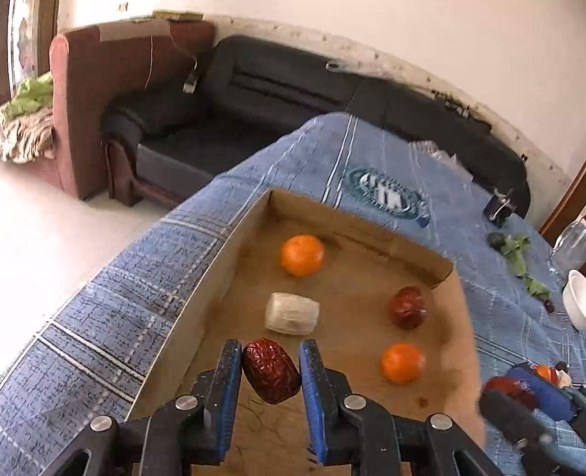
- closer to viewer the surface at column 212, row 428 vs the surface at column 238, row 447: the surface at column 212, row 428
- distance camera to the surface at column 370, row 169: 46 cm
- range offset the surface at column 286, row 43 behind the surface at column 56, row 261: 43 cm
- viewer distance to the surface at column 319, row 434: 6 cm
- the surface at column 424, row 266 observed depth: 27 cm
